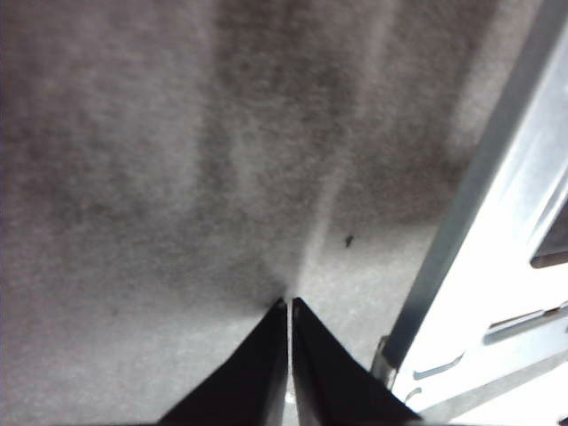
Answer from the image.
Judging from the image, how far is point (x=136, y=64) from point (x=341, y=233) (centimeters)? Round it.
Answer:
about 7 centimeters
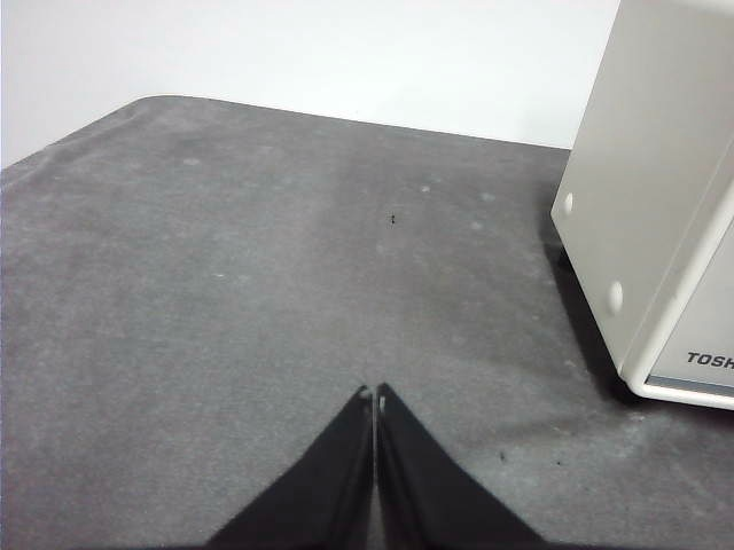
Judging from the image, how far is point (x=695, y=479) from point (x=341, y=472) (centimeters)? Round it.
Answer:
about 25 centimeters
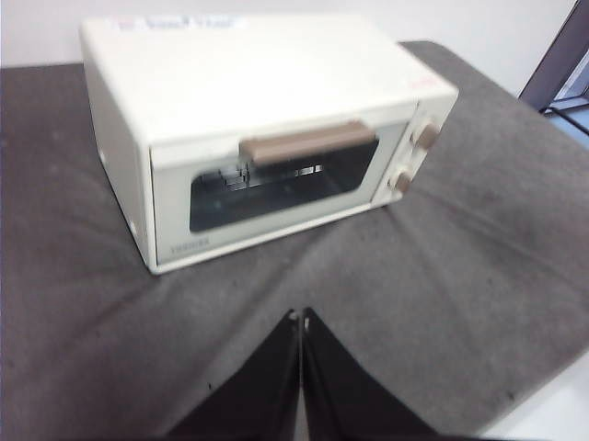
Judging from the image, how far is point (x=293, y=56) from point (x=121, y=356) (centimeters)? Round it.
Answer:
about 35 centimeters
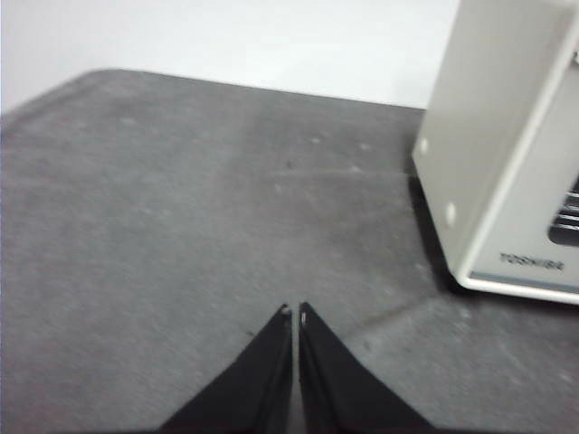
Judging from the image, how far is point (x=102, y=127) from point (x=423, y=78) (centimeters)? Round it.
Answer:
about 48 centimeters
